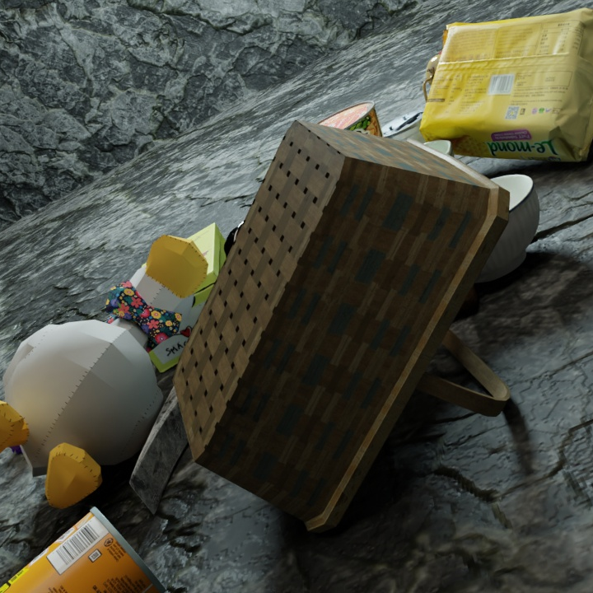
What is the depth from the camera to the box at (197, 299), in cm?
93.6
